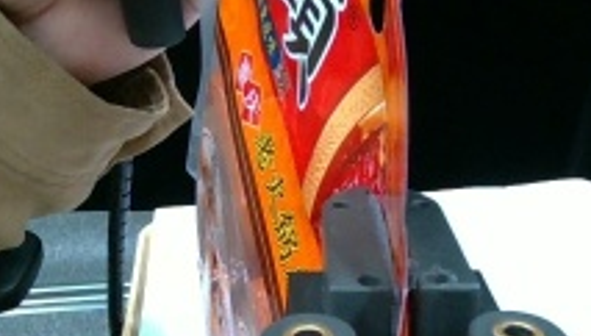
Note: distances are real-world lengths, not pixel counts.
Between the spot at pixel (1,48) and the spot at pixel (542,26), how far is it?
Answer: 1.199 metres
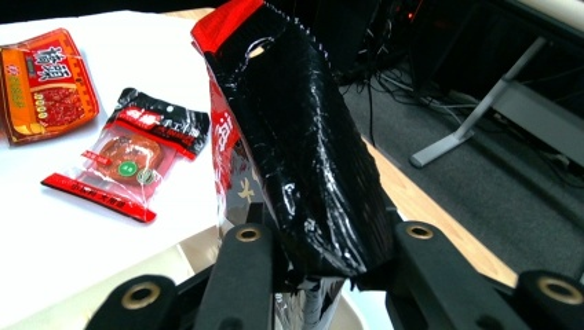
Between the spot at pixel (433,99) and the spot at pixel (375,95), how far is it?
Answer: 0.371 metres
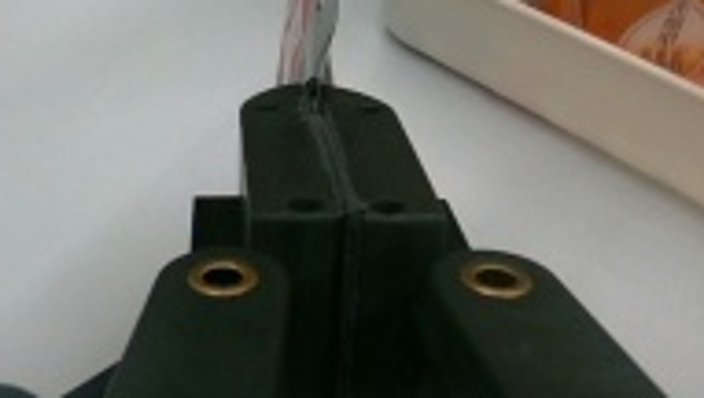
Between the spot at pixel (27,1) and the spot at pixel (665,197), how far is it?
Answer: 0.266 metres
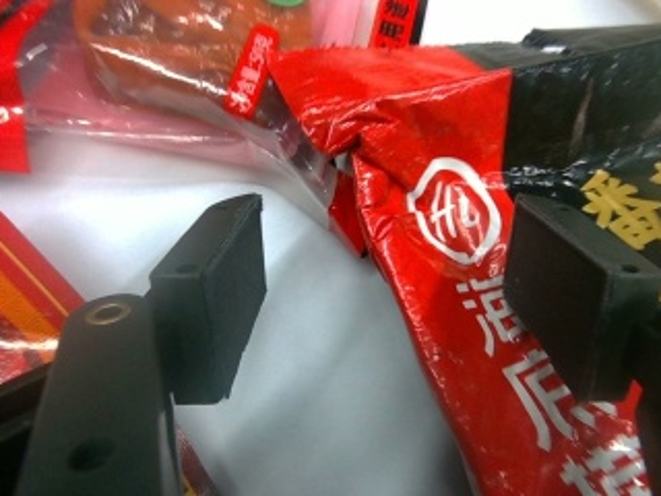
Between the spot at pixel (412,362) and the spot at pixel (511,329), how far is it?
Answer: 0.032 metres
